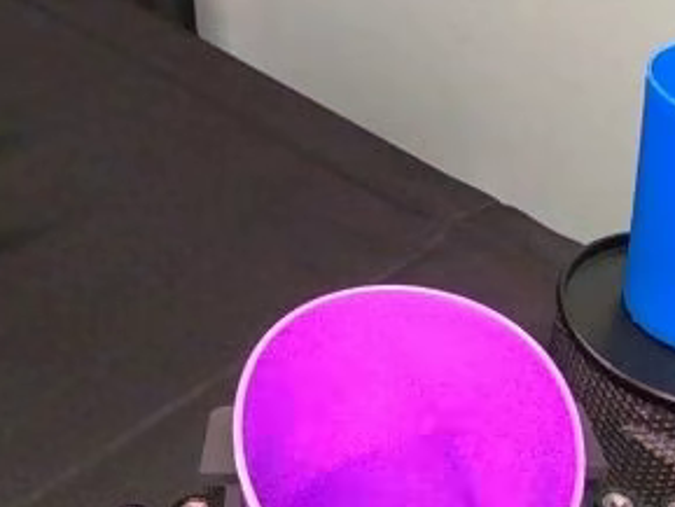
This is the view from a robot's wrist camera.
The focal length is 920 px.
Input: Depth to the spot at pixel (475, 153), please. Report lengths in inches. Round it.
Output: 36
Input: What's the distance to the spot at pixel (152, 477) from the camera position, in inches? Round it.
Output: 14
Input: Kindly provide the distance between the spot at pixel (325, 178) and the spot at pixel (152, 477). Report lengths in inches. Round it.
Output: 9
